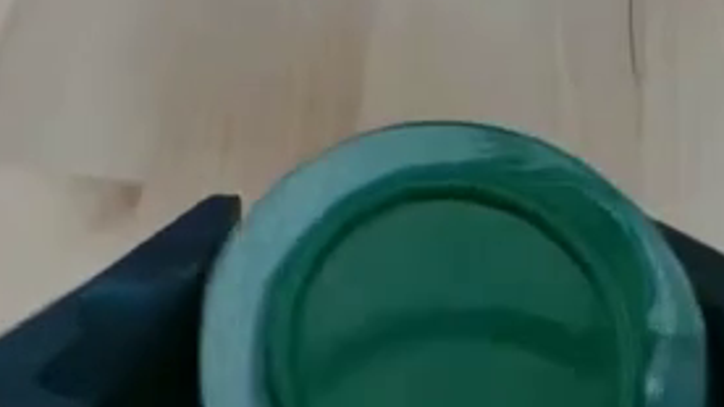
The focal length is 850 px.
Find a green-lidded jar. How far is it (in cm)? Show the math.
Location: (455, 347)
Edges: (202, 341), (701, 337)
Apparent span = sqrt((701 - 202)^2 + (341 - 337)^2) = 499 px
Physical span ≈ 4.3 cm
Distance from the camera = focal length * physical span / apparent span = 850 * 4.3 / 499 = 7.3 cm
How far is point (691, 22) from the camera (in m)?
0.222
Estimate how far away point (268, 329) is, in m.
0.072
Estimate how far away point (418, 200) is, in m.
0.078
